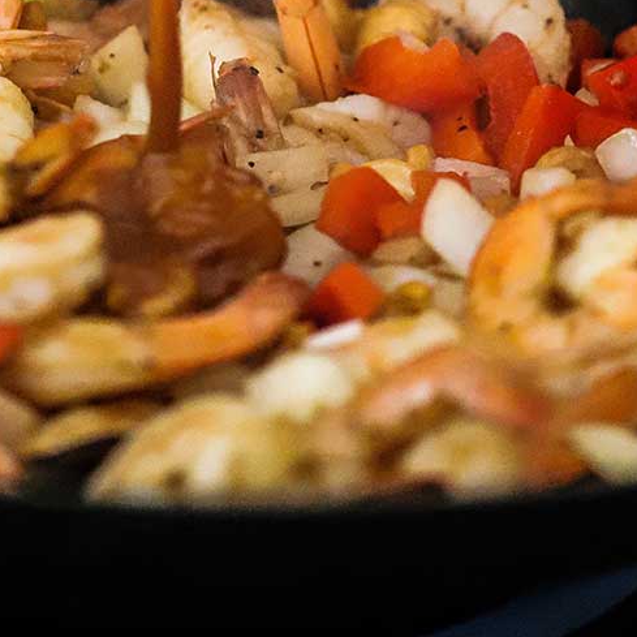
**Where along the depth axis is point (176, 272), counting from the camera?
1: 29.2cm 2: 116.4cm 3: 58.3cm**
3

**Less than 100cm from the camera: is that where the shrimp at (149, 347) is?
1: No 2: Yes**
2

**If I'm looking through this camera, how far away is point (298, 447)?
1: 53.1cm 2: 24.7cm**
1

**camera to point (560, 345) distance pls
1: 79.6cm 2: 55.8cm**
2

